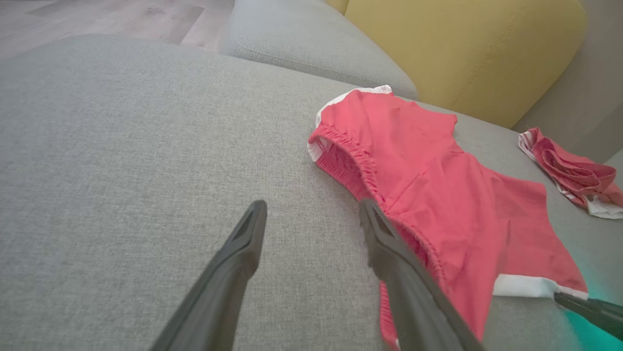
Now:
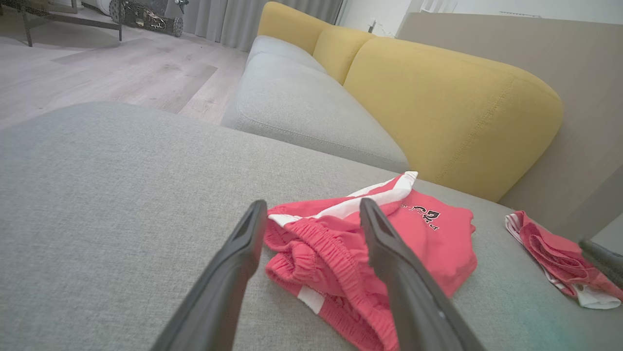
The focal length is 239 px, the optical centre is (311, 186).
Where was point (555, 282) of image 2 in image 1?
[565, 193]
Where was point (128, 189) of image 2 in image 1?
[133, 106]
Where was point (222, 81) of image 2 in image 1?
[211, 23]
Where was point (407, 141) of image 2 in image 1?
[416, 70]
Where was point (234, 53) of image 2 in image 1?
out of view
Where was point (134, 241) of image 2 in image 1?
[149, 148]
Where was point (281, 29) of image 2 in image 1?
out of view
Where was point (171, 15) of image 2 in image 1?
out of view
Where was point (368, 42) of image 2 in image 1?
out of view
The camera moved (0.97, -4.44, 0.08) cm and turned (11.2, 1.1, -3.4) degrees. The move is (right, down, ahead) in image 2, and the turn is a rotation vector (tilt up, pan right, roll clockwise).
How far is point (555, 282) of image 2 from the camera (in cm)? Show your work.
Match in image 1: (565, 193)
Lens distortion: too large to triangulate
Estimated depth ~ 33.8 cm
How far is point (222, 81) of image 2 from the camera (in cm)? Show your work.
Match in image 1: (211, 23)
Lens distortion: small
Corrected for the turn = (211, 23) rotated by (-11.2, -1.1, 3.4) degrees = (224, 78)
Parallax in y = 78 - 81 = -3 px, too small to triangulate
Estimated depth ~ 184.7 cm
